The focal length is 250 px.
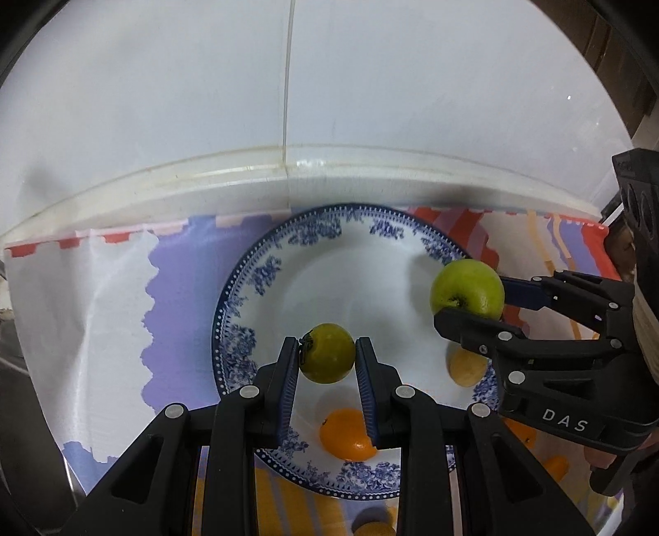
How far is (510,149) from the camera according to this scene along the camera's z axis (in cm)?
18.1

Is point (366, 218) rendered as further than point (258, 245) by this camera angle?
Yes

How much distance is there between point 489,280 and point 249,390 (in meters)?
0.127

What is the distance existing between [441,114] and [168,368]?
0.270m

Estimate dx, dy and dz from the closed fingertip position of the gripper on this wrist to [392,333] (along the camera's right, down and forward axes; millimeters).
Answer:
(46, 1, 36)

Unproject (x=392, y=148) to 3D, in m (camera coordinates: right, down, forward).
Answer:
(0.053, -0.106, 0.178)

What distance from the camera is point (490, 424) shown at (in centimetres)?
5.4

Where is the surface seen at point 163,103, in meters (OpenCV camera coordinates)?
(-0.102, -0.111, 0.105)

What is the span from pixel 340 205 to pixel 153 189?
153mm

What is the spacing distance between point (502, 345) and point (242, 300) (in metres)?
0.147

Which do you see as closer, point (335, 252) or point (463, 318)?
point (463, 318)

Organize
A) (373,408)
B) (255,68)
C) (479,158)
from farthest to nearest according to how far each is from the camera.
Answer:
(479,158) → (255,68) → (373,408)

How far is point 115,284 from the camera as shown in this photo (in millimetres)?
156

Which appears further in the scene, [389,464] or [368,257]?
[368,257]

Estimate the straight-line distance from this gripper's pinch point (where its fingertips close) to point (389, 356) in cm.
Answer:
5.3

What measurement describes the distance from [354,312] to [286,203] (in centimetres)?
10.0

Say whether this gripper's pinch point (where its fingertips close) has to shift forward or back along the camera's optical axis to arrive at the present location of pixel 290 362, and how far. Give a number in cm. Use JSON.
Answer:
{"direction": "back", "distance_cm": 3.8}

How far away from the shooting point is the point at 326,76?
0.389ft

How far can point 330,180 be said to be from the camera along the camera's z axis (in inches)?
7.22

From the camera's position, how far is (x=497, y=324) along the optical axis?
0.321 feet

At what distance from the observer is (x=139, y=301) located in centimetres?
15.5

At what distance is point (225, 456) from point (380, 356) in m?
0.126

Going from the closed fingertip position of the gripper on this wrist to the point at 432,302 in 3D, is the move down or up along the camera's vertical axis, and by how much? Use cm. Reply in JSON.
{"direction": "up", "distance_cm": 2.1}

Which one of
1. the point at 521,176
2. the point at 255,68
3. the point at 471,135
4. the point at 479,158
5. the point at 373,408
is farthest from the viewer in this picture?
the point at 521,176

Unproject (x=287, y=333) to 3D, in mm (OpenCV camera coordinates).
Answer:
(-25, 34, 157)

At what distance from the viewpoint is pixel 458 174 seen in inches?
7.98

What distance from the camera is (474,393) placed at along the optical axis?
145 mm
